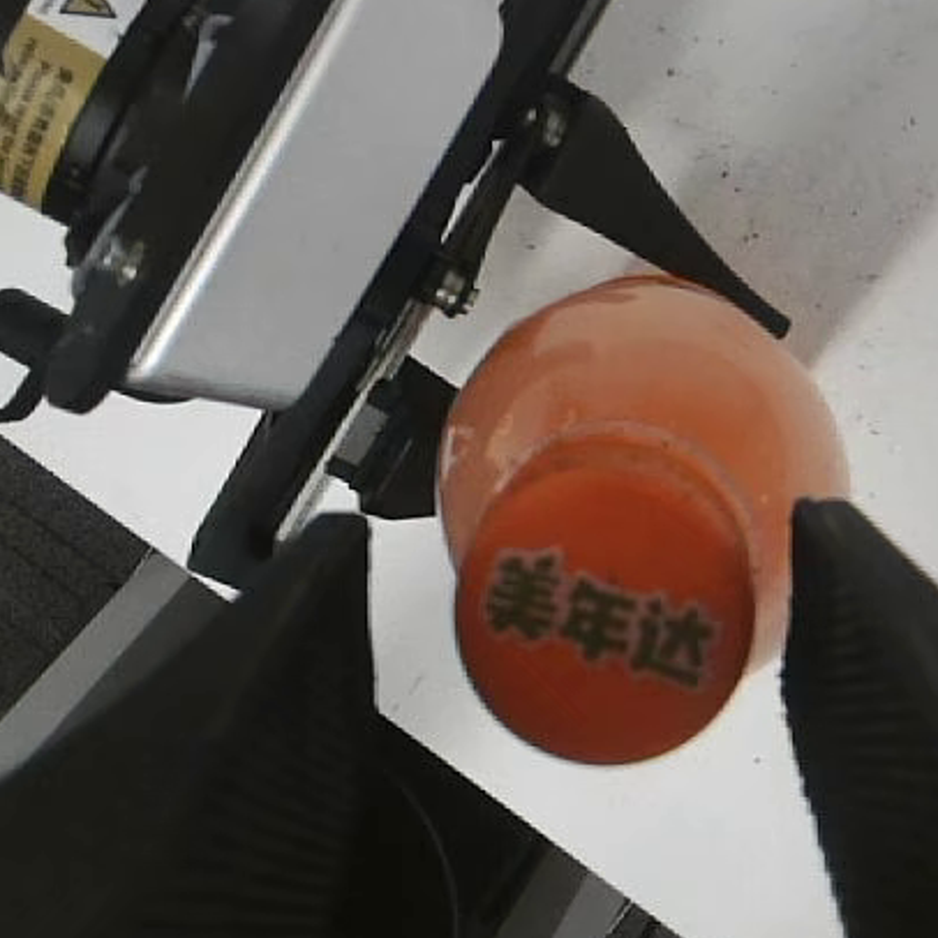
> Tell me the sideways distance I'd have to cover to line up with the cap located at (x=604, y=620). Give it in centimeters. Positive means right.
0.2
